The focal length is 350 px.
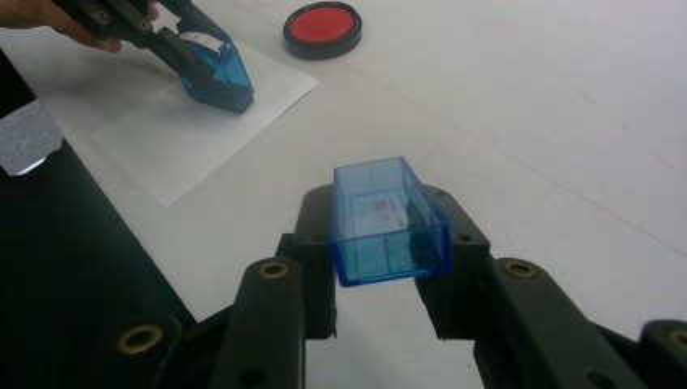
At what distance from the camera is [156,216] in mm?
223

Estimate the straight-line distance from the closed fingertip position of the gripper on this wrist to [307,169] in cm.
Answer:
12.8

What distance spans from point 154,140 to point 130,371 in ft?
0.805

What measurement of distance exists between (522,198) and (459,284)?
0.157 m

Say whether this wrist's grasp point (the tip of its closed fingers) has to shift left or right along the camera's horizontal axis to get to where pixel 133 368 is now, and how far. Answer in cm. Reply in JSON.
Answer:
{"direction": "left", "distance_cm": 3.9}

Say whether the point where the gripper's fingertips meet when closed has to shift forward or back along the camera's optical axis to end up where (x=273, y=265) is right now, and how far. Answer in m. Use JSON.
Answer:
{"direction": "back", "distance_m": 0.039}

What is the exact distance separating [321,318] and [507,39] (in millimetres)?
301

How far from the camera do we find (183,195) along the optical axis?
0.231m

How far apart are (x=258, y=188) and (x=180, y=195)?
5.2 centimetres

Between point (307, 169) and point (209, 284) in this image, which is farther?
point (307, 169)

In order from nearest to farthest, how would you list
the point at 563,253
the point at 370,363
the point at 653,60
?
the point at 370,363, the point at 563,253, the point at 653,60

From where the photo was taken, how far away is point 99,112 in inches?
11.15

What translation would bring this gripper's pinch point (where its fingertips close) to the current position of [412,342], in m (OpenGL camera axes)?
(0.025, -0.066, -0.058)

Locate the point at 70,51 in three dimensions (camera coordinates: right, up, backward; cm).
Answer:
(-26.1, 13.7, -33.5)

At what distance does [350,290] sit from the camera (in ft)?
0.615

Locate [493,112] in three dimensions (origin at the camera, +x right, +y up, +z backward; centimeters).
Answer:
(10.7, 5.8, -24.9)

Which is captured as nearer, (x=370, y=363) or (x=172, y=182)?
(x=370, y=363)

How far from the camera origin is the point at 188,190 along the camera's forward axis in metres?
0.232

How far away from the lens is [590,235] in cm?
19.2

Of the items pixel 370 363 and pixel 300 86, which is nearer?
pixel 370 363

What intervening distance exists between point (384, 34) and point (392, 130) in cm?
11.6

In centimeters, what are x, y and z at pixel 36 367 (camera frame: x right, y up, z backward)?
(-16.2, -9.2, -18.5)

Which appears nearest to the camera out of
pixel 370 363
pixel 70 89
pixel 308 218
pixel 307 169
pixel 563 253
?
pixel 308 218

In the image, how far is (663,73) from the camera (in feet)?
0.839

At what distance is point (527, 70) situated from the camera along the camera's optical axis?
270 mm

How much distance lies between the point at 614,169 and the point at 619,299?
8.5cm

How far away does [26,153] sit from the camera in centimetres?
119.1
